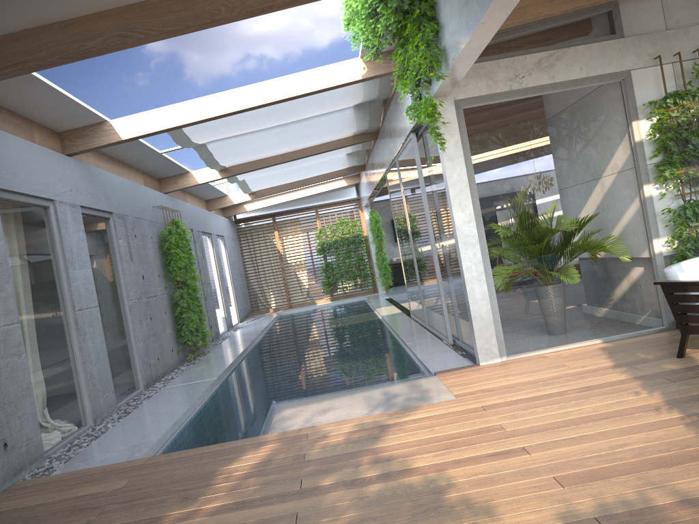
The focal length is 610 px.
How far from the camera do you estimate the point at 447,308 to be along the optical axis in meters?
7.85

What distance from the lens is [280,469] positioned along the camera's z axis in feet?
13.2

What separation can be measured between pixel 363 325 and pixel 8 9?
28.6 feet

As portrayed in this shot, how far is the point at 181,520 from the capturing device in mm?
3451

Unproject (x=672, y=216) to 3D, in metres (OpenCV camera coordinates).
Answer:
(3.17, -0.45, 5.95)

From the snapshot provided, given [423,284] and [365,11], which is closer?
[365,11]

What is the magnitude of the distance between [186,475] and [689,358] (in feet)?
13.2

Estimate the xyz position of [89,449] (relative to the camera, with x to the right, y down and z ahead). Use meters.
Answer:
(-2.38, 1.72, 5.54)

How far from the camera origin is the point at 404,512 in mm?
3026

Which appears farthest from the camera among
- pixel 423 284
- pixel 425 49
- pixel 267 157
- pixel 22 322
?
pixel 267 157

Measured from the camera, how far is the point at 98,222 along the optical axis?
7866mm

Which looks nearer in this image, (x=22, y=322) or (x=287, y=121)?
(x=22, y=322)

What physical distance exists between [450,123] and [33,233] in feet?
14.1

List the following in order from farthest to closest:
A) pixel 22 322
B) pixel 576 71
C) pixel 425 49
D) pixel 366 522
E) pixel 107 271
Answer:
1. pixel 107 271
2. pixel 576 71
3. pixel 22 322
4. pixel 425 49
5. pixel 366 522

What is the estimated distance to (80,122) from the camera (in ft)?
23.0

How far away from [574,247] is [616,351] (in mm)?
1127

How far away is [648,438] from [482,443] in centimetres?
95

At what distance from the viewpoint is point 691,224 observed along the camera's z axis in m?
5.96

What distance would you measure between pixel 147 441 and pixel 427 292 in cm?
455

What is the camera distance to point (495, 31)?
432cm

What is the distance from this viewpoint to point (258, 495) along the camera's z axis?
3.61 meters

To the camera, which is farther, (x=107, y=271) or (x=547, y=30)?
(x=107, y=271)

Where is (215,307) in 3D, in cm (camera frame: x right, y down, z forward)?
(-316, 107, 1428)
